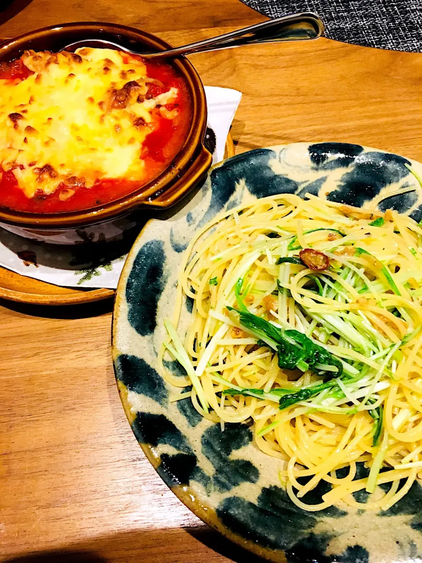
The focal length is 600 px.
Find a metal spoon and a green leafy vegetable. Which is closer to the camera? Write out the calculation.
Metal spoon: at (232, 38), depth ≈ 41.1 cm
Green leafy vegetable: at (289, 344), depth ≈ 30.2 cm
Comparison: 30.2 < 41.1
Closer: green leafy vegetable
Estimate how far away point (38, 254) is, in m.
0.379
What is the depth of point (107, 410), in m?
0.349
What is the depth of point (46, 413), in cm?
34.8
